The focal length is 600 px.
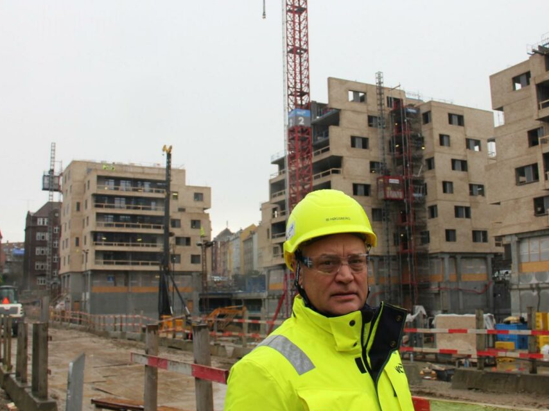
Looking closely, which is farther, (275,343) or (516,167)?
(516,167)

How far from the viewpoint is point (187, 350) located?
2382 cm

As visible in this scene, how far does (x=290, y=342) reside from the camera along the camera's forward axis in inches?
81.3

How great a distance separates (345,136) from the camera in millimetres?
54931

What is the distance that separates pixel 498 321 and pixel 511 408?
52.0 metres

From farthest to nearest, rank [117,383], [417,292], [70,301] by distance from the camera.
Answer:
[70,301] → [417,292] → [117,383]

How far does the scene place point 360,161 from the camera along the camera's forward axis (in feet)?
182

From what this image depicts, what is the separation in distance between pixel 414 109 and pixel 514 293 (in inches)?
883

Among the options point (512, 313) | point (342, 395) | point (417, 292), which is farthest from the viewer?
point (417, 292)

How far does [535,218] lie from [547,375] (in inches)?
1228

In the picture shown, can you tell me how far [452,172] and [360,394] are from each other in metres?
55.6

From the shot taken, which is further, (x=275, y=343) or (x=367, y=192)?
(x=367, y=192)

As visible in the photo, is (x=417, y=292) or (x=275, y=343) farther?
(x=417, y=292)

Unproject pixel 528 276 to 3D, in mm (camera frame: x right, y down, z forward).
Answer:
(17405, 4896, 40398)

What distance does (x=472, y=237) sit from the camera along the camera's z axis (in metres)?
55.0

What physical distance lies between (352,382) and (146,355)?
14.6 feet

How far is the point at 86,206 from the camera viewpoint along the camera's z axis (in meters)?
78.1

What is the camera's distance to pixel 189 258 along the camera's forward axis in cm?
7964

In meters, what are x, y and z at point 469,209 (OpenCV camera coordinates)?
(18.27, 0.37, 55.38)

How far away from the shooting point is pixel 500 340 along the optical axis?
2682cm

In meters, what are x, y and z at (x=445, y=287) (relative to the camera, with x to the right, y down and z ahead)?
(15.15, 7.26, 52.38)

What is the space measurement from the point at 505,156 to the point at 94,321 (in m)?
30.0

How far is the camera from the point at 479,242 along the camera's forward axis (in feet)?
181
